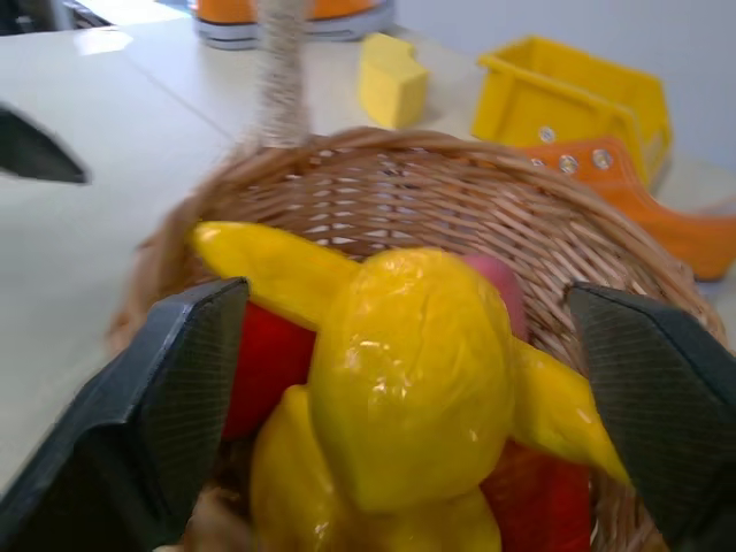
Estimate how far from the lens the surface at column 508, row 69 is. Depth: 39.2 centimeters.
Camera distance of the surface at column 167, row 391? Around 6.3 centimeters.
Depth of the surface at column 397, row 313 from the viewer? The depth is 11.0 centimeters.
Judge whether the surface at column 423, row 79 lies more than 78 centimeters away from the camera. no
